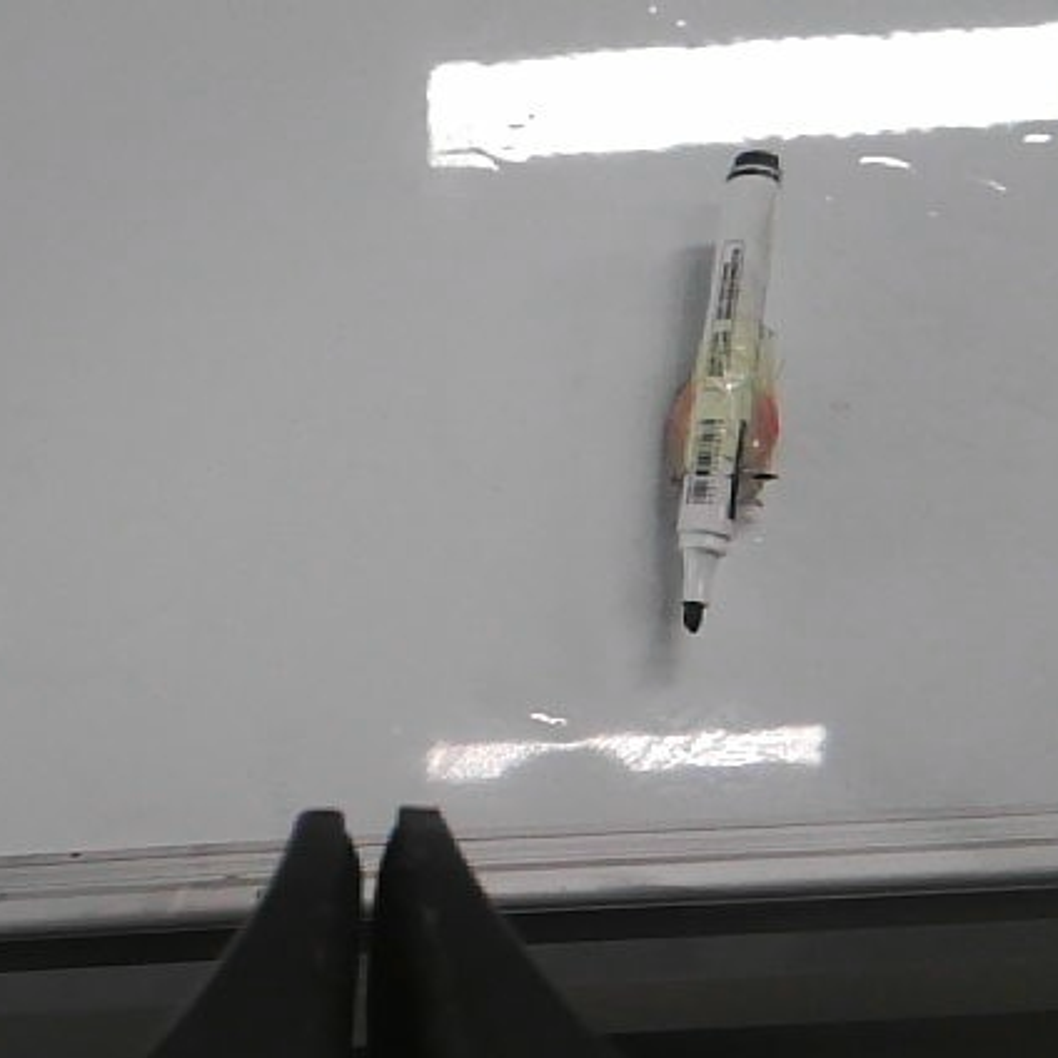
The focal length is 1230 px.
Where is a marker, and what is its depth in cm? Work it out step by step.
Location: (724, 417)
Edges: (685, 390), (770, 392)
Size in pixels = √((770 - 685)² + (392 - 390)²) = 85 px
Physical size ≈ 2.4 cm
Distance from the camera = focal length × physical size / size in pixels = 1230 × 2.4 / 85 = 34.7 cm
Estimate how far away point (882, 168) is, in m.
0.379
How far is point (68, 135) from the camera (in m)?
0.380
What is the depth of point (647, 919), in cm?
33.2
